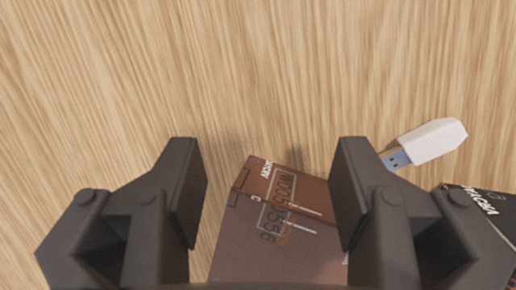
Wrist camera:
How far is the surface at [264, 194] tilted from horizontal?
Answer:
about 89°
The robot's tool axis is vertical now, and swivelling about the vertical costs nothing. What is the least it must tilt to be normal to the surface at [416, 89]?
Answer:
about 0°
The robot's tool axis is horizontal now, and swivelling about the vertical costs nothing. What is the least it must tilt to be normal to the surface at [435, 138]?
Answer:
about 88°
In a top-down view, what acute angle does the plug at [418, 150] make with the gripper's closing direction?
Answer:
about 36°
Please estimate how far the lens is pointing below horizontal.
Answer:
about 64°
